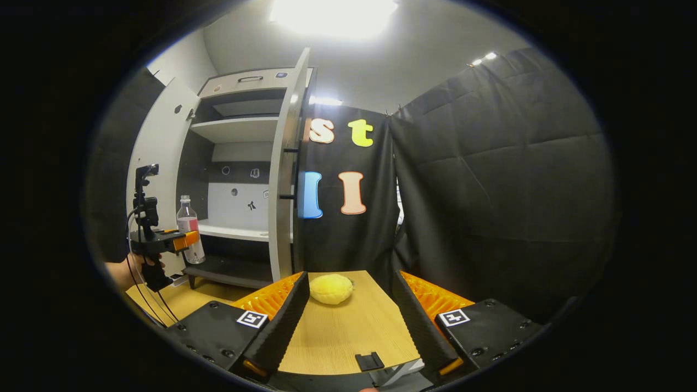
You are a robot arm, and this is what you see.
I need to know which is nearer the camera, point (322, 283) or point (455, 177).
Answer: point (322, 283)
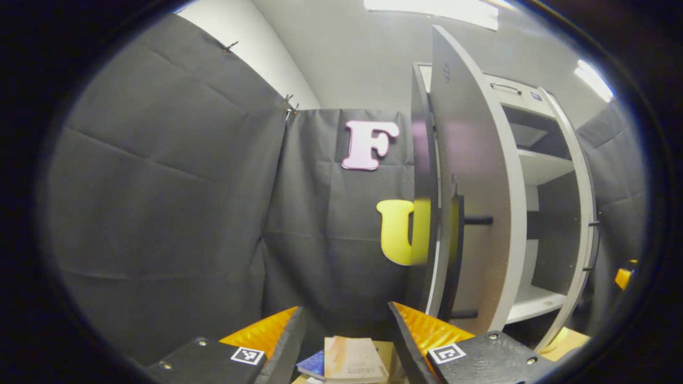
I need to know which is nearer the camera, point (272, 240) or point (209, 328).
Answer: point (209, 328)
